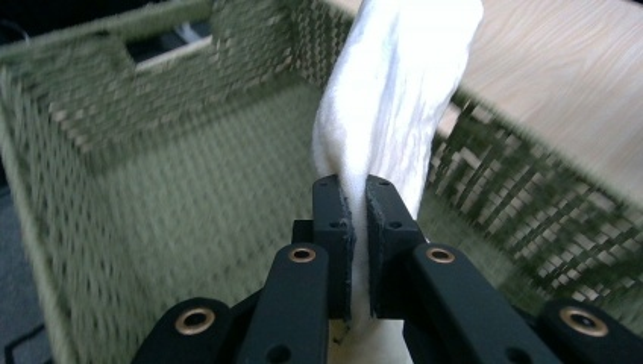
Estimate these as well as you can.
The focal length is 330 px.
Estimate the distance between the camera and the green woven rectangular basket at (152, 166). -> 32.9 cm
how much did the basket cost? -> can't tell from the photo
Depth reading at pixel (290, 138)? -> 35.0 cm
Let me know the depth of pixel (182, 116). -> 36.9 cm
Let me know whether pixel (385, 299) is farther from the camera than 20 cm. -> No
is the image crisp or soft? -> It's a bit soft and grainy, with the background blurred.
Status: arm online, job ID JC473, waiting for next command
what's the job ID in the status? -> The job ID is JC473.
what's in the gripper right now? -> a white cloth
